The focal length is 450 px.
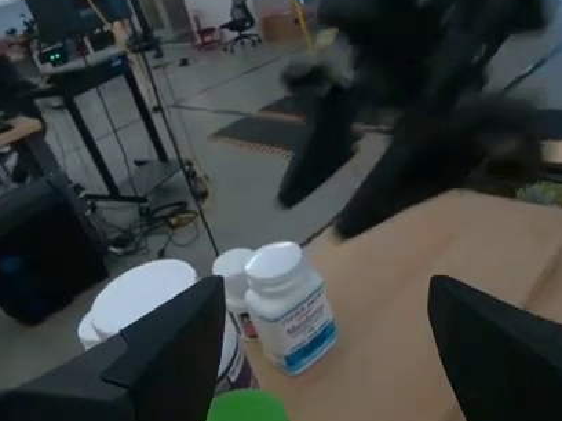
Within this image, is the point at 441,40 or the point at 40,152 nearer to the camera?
the point at 441,40

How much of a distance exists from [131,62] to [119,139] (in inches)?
34.62

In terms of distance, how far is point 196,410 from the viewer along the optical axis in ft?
0.275

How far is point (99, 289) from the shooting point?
7.729ft

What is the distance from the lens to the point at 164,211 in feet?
9.608

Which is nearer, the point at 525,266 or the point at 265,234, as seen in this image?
the point at 525,266

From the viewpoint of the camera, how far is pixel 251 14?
6.086m

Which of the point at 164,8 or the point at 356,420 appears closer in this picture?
the point at 356,420

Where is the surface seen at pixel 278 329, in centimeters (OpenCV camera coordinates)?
(-0.1, 7.8, 29.0)

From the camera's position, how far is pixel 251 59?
5.801 m

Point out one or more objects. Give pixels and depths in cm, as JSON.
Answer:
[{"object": "shelf", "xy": [415, 264], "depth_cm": 37.7}]

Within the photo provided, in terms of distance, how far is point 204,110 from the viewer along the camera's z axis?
4581mm

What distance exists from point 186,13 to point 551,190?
6.371 meters

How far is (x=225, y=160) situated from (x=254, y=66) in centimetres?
247.2

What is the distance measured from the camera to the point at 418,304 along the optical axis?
33.7 centimetres

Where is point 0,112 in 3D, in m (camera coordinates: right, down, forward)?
(-1.472, -0.517, 2.355)

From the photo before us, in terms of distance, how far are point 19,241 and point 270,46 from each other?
4.761 meters

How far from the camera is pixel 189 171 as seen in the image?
333.7 centimetres
